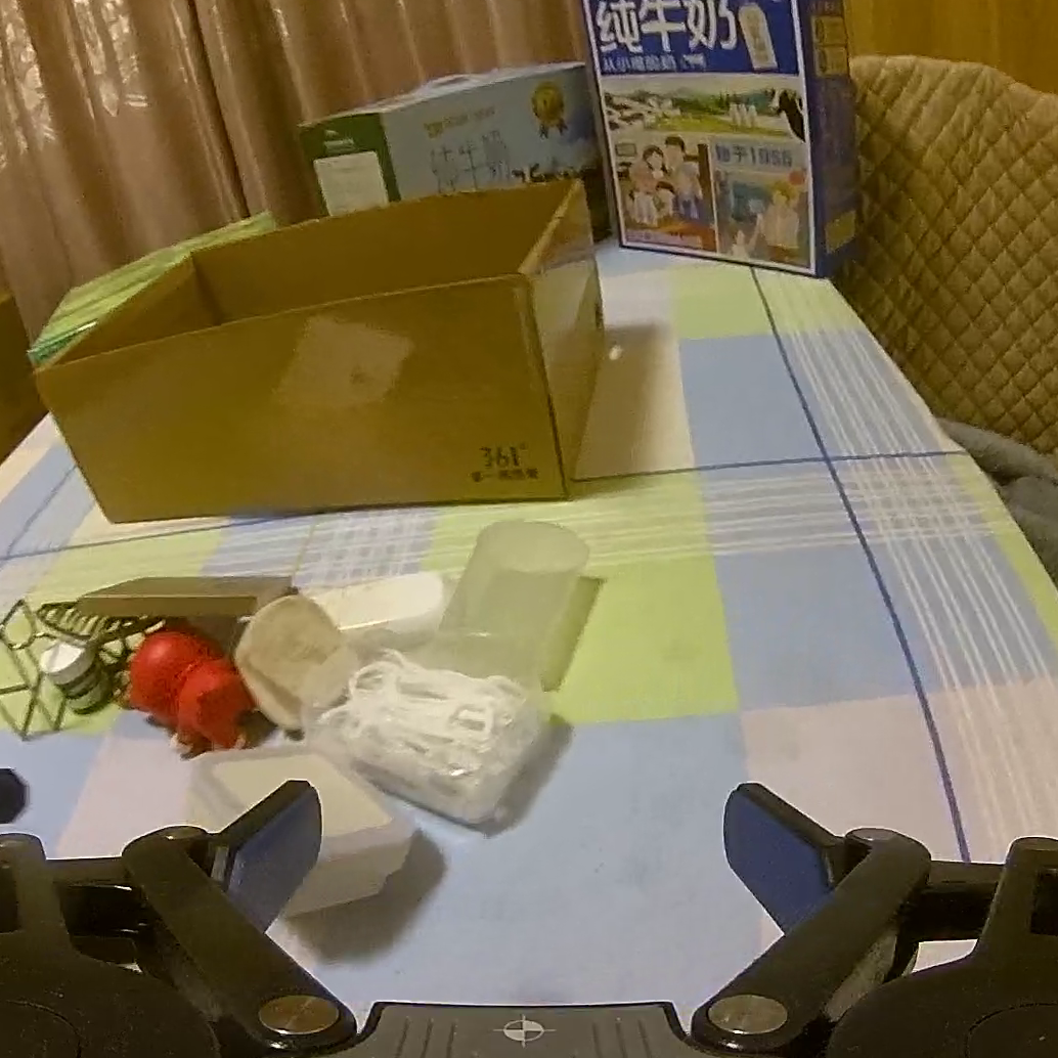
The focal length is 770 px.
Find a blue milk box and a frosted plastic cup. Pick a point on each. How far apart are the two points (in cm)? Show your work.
Blue milk box: pixel (725, 89), depth ≈ 52.4 cm
Frosted plastic cup: pixel (515, 616), depth ≈ 33.8 cm
Offset in the image plane ≈ 47.8 cm
Depth offset = 52.4 - 33.8 = 18.6 cm
Straight-line distance = √(offset in the image plane² + depth offset²) = √(47.8² + 18.6²) = 51.3 cm
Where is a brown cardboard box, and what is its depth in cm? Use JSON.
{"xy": [407, 353], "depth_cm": 36.2}
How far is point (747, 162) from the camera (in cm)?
56.2
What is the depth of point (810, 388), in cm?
46.2
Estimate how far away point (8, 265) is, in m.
1.495
